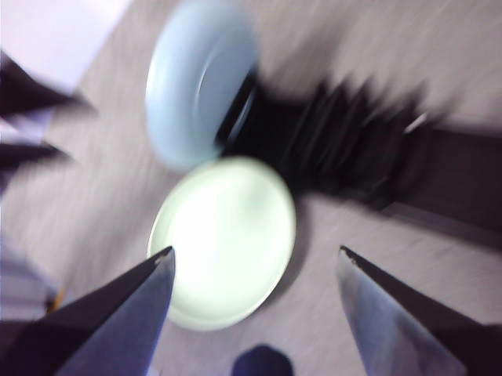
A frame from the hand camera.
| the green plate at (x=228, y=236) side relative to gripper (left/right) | left |
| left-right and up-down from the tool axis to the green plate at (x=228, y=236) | 1.4 inches left, 5.6 inches down |
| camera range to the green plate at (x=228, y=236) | 17.1 inches |
